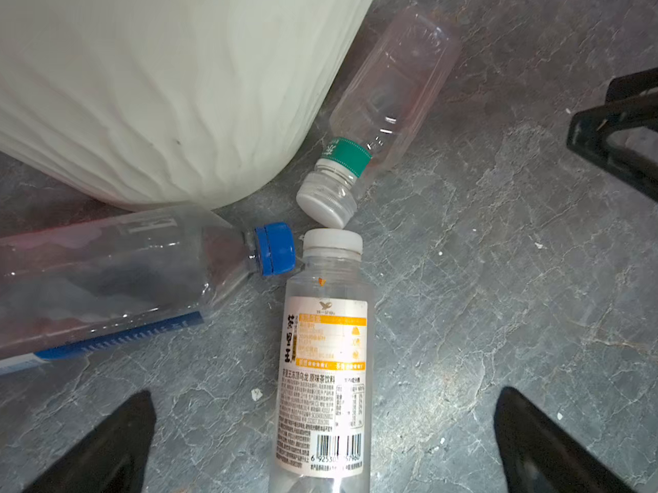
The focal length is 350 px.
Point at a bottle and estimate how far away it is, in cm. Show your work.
Position in the image: (15, 302)
Edges: (84, 223), (115, 344)
Span in pixels = sqrt((115 - 84)**2 + (344 - 223)**2) = 125 px
Physical span ~ 6.0 cm
Distance from the camera = focal length * physical span / span in pixels = 350 * 6.0 / 125 = 16.8 cm
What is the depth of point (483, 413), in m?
0.257
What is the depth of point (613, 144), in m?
0.138
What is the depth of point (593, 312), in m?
0.296
